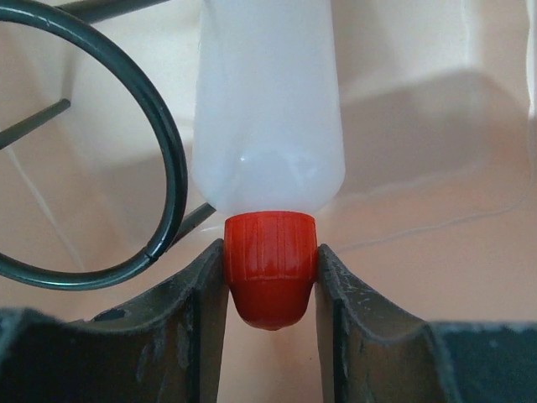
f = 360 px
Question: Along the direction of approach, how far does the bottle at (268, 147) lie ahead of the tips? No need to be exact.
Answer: About 0.01 metres.

